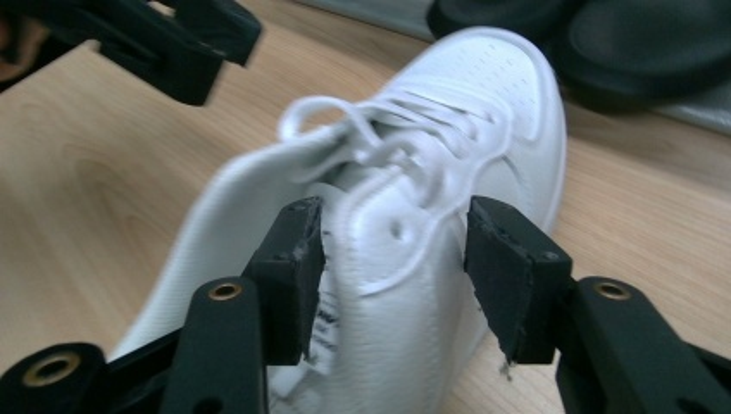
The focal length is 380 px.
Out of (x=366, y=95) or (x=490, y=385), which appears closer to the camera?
(x=490, y=385)

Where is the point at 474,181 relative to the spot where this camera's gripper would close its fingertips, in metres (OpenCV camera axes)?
(0.031, -0.015, 0.022)

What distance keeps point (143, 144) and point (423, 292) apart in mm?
262

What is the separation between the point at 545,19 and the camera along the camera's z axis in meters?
0.232

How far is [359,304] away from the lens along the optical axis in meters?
0.106

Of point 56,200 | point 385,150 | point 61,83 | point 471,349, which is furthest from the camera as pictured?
point 61,83

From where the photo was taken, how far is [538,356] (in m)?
0.075

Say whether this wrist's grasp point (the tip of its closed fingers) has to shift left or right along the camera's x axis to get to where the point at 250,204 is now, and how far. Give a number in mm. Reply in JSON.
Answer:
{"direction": "left", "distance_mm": 40}

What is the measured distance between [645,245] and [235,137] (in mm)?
255

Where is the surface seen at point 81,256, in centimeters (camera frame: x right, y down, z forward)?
(-17.7, 3.1, 23.3)

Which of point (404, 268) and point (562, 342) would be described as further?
point (404, 268)

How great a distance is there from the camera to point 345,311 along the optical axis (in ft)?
0.347

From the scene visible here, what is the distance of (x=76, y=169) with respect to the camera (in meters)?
0.281

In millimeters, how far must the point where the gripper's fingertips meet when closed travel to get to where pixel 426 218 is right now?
13

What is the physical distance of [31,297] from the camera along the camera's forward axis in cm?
22.3

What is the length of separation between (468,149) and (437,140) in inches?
0.49

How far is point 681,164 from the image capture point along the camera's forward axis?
0.197 metres

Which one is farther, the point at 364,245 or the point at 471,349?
the point at 471,349

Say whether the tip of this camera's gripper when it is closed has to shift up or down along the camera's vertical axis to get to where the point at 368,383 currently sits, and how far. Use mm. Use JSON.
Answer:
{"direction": "down", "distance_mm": 44}

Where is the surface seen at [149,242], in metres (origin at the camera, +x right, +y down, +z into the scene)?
(-0.133, 0.022, 0.230)

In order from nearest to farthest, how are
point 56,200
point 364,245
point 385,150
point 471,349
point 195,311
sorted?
point 195,311 → point 364,245 → point 385,150 → point 471,349 → point 56,200

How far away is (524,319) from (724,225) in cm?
17.4

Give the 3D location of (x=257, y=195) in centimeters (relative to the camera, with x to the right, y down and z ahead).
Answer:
(-3.0, -0.3, 10.4)

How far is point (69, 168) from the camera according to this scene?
283mm

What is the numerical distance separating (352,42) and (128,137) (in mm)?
194

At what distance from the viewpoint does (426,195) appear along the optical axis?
122 millimetres

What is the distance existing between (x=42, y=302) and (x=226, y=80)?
0.657ft
